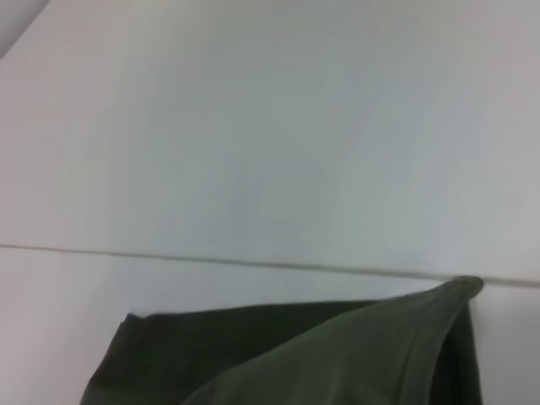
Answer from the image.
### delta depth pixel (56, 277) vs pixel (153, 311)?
About 2.3 inches

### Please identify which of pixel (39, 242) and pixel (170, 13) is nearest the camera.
Pixel (39, 242)

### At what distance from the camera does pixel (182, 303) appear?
About 14.8 inches

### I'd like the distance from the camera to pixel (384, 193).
About 15.1 inches

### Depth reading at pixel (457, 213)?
About 13.8 inches

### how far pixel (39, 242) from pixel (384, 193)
About 12.4 inches

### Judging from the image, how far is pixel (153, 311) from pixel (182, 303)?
About 0.9 inches

